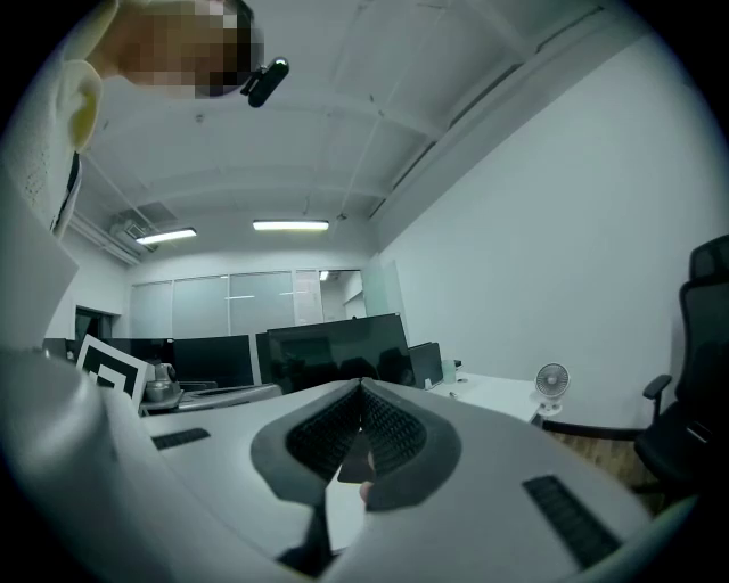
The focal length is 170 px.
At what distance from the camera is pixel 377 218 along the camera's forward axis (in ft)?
11.887

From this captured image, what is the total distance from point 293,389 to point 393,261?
257.3cm

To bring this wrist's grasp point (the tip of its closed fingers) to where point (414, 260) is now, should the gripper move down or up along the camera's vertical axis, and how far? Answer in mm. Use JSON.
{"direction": "up", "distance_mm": 537}

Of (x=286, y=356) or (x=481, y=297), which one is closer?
(x=286, y=356)

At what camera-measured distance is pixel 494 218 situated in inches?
48.79

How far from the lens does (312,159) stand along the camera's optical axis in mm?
2147

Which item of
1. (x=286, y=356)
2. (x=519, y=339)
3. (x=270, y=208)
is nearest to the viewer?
(x=286, y=356)

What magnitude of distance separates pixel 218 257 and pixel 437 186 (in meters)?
3.668

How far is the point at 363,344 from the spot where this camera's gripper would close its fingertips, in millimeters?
647

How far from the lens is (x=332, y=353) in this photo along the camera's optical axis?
669 millimetres

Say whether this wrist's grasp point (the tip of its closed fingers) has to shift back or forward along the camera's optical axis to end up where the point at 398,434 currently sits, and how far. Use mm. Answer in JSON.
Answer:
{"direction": "back", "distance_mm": 37}

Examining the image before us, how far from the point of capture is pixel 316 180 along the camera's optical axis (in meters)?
2.404

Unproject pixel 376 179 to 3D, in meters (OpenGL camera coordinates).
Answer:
(0.228, 2.097, -2.788)

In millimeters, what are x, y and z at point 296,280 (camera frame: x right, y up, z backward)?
(-1217, 242, -2980)

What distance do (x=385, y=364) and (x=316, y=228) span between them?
2498 mm

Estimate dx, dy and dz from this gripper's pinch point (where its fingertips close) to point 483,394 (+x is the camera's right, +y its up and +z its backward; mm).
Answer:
(564, -416, -530)

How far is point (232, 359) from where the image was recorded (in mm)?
769

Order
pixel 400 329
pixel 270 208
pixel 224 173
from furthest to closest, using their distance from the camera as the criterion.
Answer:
1. pixel 270 208
2. pixel 224 173
3. pixel 400 329

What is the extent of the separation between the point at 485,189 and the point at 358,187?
2125mm

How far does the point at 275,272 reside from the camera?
2.848 metres

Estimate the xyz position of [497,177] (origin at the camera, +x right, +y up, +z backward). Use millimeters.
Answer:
(1206, 1062, -1142)

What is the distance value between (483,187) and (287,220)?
251.6 centimetres

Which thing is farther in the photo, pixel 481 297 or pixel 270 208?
pixel 270 208

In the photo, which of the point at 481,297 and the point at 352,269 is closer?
the point at 481,297

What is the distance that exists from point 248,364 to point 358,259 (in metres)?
2.981

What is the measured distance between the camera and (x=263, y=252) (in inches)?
110.76

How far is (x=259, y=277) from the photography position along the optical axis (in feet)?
8.948
